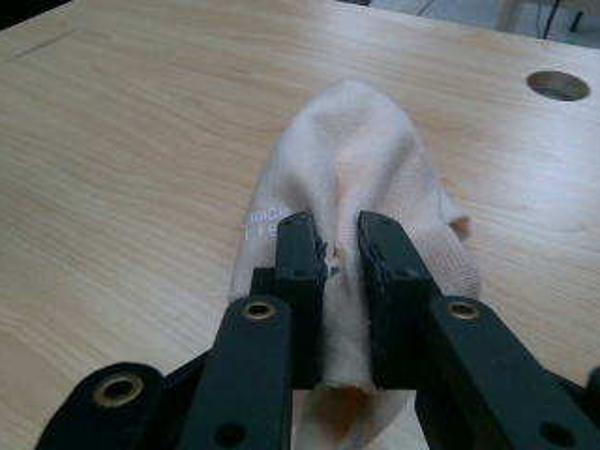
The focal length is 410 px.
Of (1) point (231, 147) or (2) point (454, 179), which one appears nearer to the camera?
(2) point (454, 179)

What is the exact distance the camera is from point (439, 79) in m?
0.35

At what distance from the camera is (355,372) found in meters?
0.08

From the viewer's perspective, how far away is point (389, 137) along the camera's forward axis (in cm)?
13.7

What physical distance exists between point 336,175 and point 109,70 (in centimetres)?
34.5

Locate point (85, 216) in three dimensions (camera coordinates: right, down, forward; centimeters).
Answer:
(-13.6, -0.5, 25.9)

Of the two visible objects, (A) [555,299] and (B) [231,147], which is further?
(B) [231,147]

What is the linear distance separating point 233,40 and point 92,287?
300 millimetres

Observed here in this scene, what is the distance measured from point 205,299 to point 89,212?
0.353 ft

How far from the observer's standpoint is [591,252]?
0.23m

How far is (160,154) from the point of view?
29.8 centimetres

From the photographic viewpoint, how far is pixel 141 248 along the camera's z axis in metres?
0.24

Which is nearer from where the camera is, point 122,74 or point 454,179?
point 454,179

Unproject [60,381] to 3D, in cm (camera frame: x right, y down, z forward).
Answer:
(-11.1, 7.3, 18.9)

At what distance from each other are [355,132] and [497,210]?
15.0 cm

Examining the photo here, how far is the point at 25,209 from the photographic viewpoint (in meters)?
0.27

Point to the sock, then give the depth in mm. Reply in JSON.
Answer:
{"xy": [347, 141], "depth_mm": 141}

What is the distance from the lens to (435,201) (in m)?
0.14
